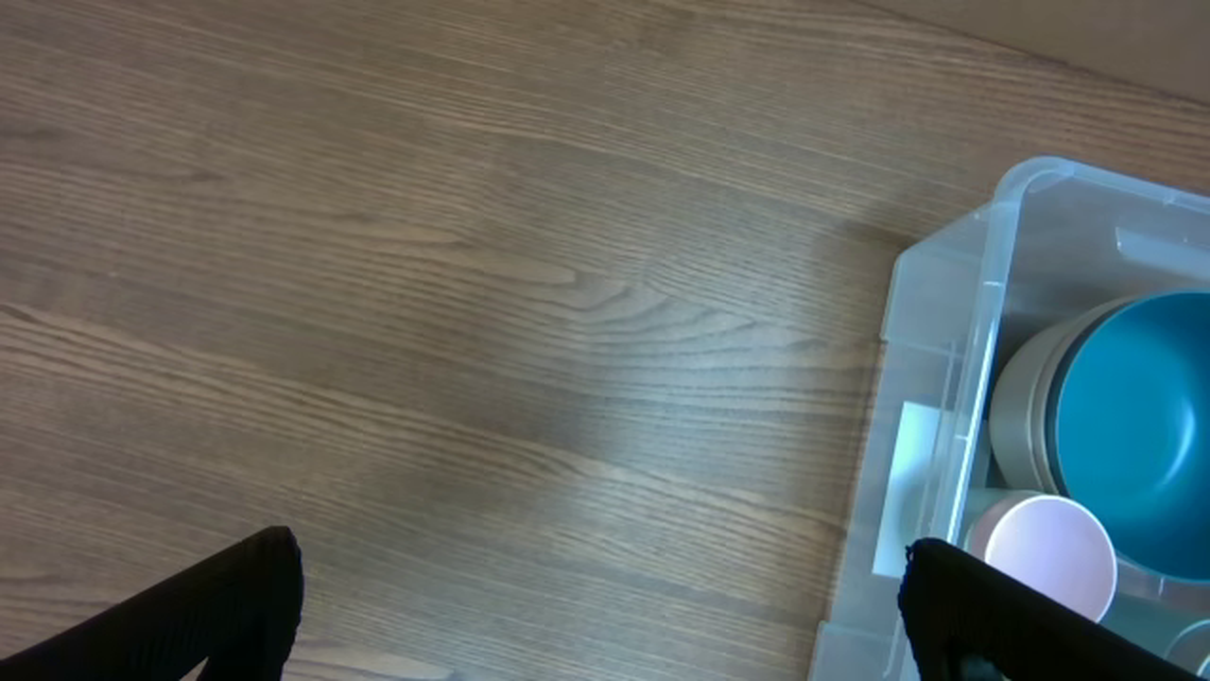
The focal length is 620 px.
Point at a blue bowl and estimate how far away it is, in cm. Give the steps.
Pixel: (1127, 437)
Edges: (1128, 305), (1128, 557)
Size in the image = 557 - 305 = 252 px
True size: about 15.9 cm
Depth = focal length * true size / size in the image = 620 * 15.9 / 252 = 39.1 cm
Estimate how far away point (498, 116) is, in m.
0.437
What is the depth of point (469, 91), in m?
0.437
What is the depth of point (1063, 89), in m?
0.466
